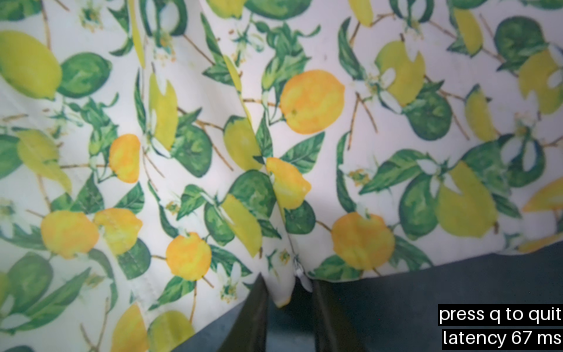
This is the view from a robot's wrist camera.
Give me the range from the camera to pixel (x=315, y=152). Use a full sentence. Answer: The depth at pixel (x=315, y=152) is 0.092 m.
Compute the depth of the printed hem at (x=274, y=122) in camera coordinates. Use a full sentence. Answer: From the lens, the printed hem at (x=274, y=122) is about 0.093 m away.
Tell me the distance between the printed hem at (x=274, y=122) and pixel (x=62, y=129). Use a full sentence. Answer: Pixel (x=62, y=129) lies at a distance from the printed hem at (x=274, y=122) of about 0.110 m.
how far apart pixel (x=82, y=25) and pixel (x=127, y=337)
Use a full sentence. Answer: As the crow flies, pixel (x=82, y=25) to pixel (x=127, y=337) is 0.154 m.
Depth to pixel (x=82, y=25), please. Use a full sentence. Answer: The camera sees pixel (x=82, y=25) at a depth of 0.102 m.
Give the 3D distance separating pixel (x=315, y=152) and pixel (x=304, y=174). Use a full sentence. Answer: As the crow flies, pixel (x=315, y=152) to pixel (x=304, y=174) is 0.011 m.
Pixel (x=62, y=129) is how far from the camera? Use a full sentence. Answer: The camera sees pixel (x=62, y=129) at a depth of 0.101 m.
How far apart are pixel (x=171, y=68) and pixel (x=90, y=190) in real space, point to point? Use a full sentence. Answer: The distance from pixel (x=171, y=68) to pixel (x=90, y=190) is 0.074 m.
